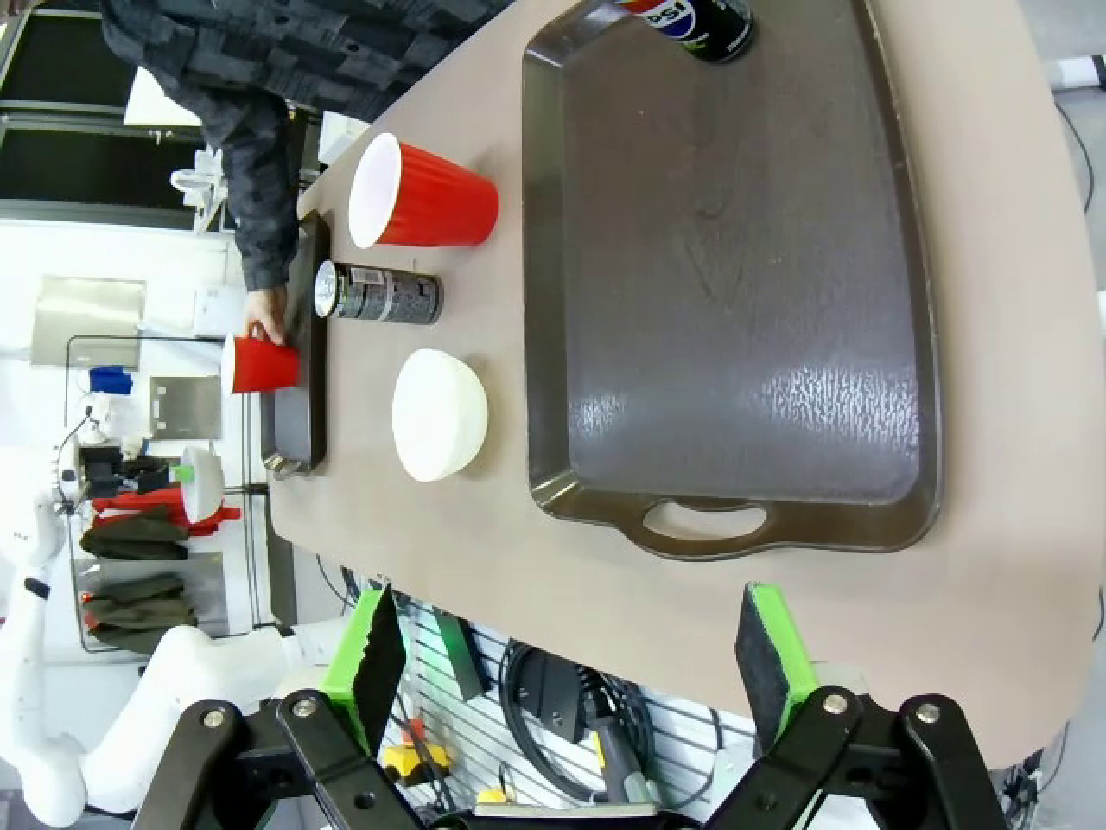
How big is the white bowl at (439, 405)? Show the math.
Actual size ~ 10.5 cm
Edge pixels: (439, 351), (439, 479)
Size in pixels = 479 - 351 = 128 px
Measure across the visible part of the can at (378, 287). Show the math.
Actual size ~ 4.8 cm
Edge pixels: (376, 321), (380, 269)
Size in pixels = sqrt((380 - 376)**2 + (321 - 269)**2) = 52 px
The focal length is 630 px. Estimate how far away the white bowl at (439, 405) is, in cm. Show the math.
Distance = focal length * actual size / size in pixels = 630 * 10.5 / 128 = 51.7 cm
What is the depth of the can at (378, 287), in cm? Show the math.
Distance = focal length * actual size / size in pixels = 630 * 4.8 / 52 = 58.2 cm
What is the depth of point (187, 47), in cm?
55.5
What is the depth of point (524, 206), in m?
0.453
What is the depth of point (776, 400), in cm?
32.7
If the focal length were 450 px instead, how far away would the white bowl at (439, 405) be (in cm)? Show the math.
Distance = focal length * actual size / size in pixels = 450 * 10.5 / 128 = 36.9 cm
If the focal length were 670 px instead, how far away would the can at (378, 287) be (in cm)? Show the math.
Distance = focal length * actual size / size in pixels = 670 * 4.8 / 52 = 61.8 cm
